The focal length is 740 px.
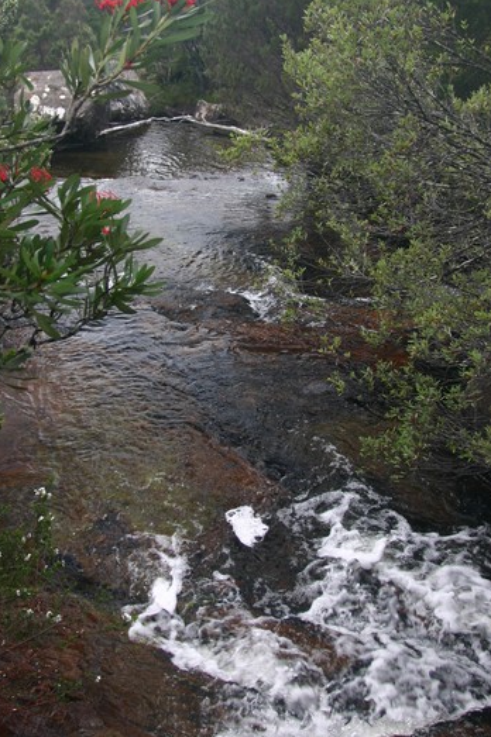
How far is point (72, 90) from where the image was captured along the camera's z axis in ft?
11.1

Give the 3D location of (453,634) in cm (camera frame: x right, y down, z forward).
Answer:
(136, 174, 501)

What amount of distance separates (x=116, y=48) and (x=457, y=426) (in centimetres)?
402

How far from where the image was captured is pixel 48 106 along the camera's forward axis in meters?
18.9

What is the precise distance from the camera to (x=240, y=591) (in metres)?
5.27

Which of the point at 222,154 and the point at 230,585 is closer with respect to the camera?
the point at 230,585

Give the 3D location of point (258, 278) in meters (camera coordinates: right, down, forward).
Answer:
(0.19, -1.29, 10.44)

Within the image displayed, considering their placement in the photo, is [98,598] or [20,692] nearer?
[20,692]

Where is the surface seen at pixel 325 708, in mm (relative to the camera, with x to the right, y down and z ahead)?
(460, 1964, 4461)

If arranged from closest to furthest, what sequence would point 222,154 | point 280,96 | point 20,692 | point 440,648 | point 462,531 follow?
point 20,692
point 440,648
point 462,531
point 222,154
point 280,96

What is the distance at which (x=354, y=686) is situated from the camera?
4596mm

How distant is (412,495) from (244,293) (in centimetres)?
449

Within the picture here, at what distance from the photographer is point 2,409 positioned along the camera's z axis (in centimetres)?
711

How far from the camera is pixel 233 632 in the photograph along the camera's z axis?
4.91m

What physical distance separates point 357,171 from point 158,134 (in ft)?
44.5

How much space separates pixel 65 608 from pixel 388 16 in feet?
19.2

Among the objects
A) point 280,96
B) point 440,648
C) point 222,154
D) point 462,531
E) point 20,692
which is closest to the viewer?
point 20,692

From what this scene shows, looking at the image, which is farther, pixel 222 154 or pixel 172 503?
pixel 222 154

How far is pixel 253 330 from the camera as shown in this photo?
354 inches

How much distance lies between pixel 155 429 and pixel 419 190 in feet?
10.6

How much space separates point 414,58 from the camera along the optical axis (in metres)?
6.28

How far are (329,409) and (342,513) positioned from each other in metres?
1.55

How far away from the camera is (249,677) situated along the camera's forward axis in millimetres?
4589
